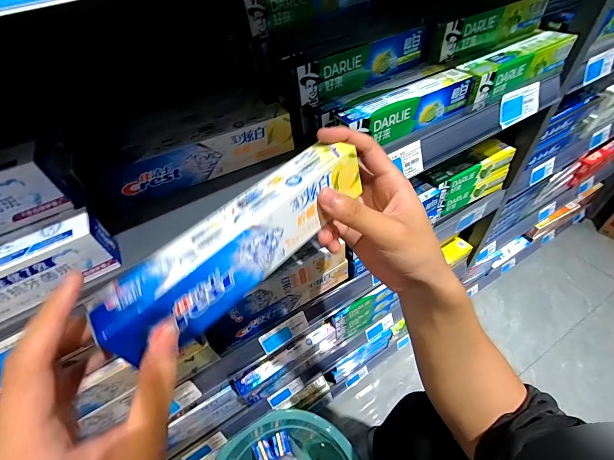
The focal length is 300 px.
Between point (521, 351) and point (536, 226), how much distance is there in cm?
49.1

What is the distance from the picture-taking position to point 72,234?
23.7 cm

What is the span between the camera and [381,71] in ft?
1.23

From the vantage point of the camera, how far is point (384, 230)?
22.2 centimetres

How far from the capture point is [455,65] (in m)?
0.38

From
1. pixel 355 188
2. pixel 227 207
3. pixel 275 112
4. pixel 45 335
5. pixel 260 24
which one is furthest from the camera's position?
pixel 260 24

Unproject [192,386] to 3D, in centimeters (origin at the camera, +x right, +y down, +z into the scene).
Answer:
(-16.3, 22.4, 42.1)

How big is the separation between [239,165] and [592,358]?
4.389ft

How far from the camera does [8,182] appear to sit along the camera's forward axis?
0.22m

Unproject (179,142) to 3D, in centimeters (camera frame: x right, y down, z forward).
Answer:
(-13.8, -9.5, 31.9)

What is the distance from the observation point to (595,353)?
101.7cm

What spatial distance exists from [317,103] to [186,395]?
432mm

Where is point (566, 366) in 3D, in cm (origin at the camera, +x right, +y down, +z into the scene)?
(86.7, 45.5, 98.6)

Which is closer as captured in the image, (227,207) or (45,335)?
(45,335)

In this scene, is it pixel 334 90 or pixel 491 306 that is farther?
pixel 491 306

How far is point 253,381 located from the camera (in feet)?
1.82

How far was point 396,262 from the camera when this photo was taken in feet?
0.78

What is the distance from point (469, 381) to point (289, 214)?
0.916 ft

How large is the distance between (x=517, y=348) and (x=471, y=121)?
3.346ft

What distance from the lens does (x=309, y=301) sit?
0.47m

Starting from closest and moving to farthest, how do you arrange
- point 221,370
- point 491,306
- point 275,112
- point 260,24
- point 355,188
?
point 355,188, point 275,112, point 260,24, point 221,370, point 491,306

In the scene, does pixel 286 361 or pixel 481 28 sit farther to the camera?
pixel 286 361

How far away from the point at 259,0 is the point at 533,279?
4.854 feet
